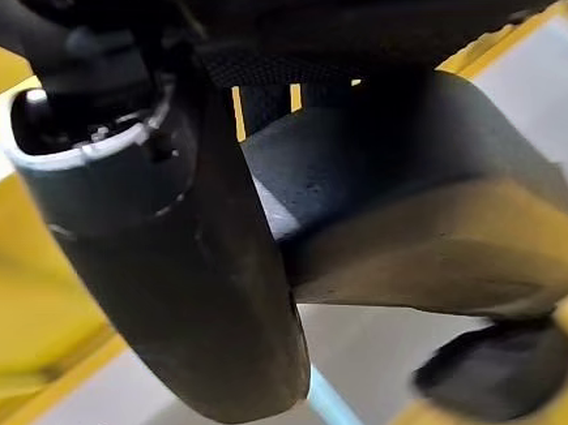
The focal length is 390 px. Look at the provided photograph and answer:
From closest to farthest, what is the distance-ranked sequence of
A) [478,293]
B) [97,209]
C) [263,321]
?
1. [97,209]
2. [263,321]
3. [478,293]

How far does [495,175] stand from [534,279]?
7.0 centimetres

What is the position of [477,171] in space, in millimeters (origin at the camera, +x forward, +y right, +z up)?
(99, 48, 10)

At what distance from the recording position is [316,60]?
81 millimetres

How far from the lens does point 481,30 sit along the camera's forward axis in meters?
0.070

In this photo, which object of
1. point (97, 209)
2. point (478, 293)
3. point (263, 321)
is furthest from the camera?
point (478, 293)

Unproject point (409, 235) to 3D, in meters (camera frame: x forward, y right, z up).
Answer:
(0.100, 0.032, -0.006)

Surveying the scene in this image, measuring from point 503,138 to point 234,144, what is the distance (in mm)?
80

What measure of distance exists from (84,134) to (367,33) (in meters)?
0.049

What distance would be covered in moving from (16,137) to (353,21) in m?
0.055

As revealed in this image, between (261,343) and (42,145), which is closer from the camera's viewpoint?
(42,145)

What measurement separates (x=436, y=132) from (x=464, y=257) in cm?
4.0

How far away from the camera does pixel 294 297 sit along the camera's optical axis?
0.107 metres

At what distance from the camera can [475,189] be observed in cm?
10.0

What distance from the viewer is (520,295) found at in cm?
15.6

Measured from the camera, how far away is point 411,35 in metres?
0.070

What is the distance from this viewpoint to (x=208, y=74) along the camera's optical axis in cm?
7.0

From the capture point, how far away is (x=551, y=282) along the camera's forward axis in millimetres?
156

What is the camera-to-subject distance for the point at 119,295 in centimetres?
7.4

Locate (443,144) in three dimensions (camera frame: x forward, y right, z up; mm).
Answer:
(100, 40, 17)

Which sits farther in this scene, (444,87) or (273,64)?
(444,87)

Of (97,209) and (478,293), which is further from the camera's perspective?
(478,293)
